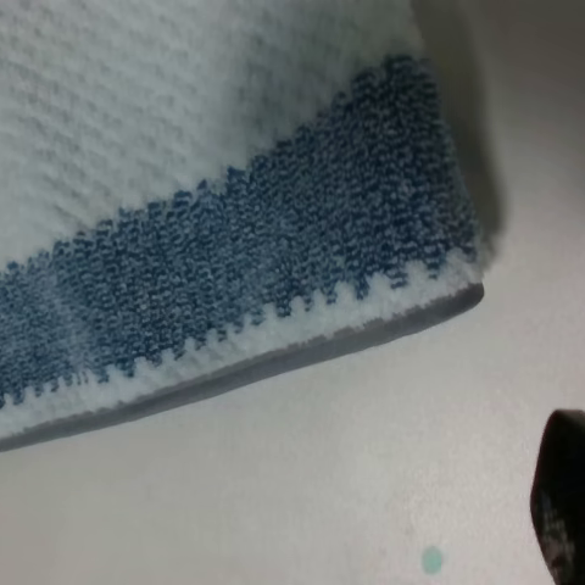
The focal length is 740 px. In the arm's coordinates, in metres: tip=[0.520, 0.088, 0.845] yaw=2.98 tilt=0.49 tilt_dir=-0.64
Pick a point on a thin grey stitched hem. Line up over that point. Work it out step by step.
Thin grey stitched hem: at (219, 379)
Spot straight below the gripper: (354, 359)
Error right in the image: about -0.041 m
Error up in the image: about -0.012 m
Image right, in the arm's axes = (cos(yaw), sin(yaw)) = (cos(2.98), sin(2.98)) = (-0.987, 0.161)
Image up, in the arm's axes = (-sin(yaw), cos(yaw)) = (-0.161, -0.987)
Move = error right * image right + error up * image up = -0.041 * (-0.987, 0.161) + (-0.012) * (-0.161, -0.987) = (0.042, 0.005) m
Goal = tip + move = (0.520, 0.088) + (0.042, 0.005) = (0.562, 0.093) m
Length of the move = sqrt(0.042^2 + 0.005^2) = 0.042 m
Already lined up (within 0.02 m)? 0.042 >= 0.02, so no
